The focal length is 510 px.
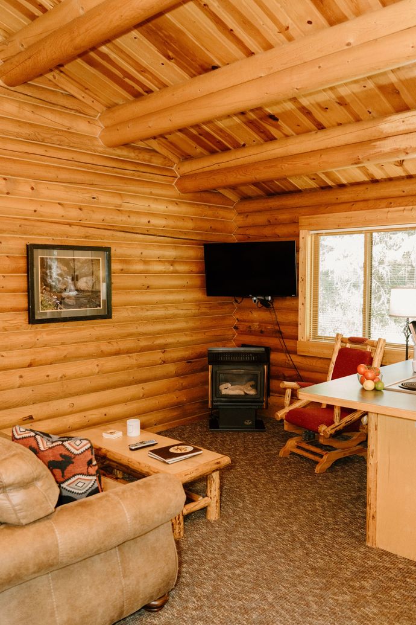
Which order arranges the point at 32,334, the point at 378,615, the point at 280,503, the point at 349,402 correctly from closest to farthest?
the point at 378,615
the point at 349,402
the point at 280,503
the point at 32,334

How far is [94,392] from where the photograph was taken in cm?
486

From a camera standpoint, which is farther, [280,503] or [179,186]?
[179,186]

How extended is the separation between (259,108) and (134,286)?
6.82 feet

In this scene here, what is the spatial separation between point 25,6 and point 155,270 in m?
2.59

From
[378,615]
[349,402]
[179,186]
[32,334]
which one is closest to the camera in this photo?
[378,615]

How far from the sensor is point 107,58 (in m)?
4.12

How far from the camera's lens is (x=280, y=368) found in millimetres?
6012

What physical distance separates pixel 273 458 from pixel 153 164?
3164 millimetres

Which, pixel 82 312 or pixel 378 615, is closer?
pixel 378 615

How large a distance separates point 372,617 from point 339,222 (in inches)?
149

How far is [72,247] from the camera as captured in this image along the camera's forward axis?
456 cm

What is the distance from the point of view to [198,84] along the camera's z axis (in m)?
3.74

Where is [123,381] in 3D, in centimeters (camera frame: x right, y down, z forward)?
(-85, 69, 511)

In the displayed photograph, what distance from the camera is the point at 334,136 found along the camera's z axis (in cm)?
420

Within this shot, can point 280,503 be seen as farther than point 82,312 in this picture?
No

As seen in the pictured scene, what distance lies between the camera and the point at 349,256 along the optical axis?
5465 millimetres

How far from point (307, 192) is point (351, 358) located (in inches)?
78.9

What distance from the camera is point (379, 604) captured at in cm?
255

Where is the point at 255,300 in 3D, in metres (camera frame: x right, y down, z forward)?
(0.55, -0.14, 5.91)

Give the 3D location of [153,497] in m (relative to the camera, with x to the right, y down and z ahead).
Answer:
(-0.25, 0.85, 2.34)

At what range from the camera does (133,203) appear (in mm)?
5129

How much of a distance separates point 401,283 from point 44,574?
4.19 metres
